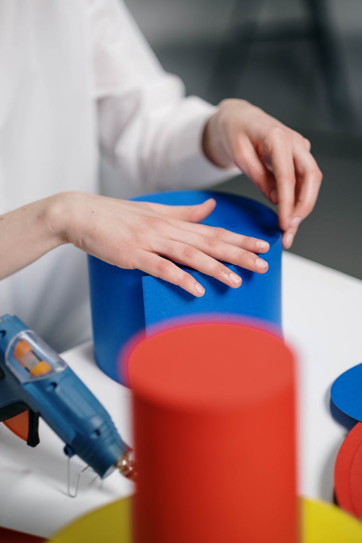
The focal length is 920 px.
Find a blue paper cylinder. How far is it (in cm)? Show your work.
Location: (168, 299)
Opposite edges: (93, 327), (280, 236)
Size in the image = √((280 - 93)² + (327 - 236)²) = 208 px
Real size ≈ 17.0 cm
Distance from the camera = focal length × real size / size in the image = 920 × 17.0 / 208 = 75.2 cm
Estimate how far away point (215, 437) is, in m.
0.469
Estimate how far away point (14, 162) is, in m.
0.936
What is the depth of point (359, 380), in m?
0.724
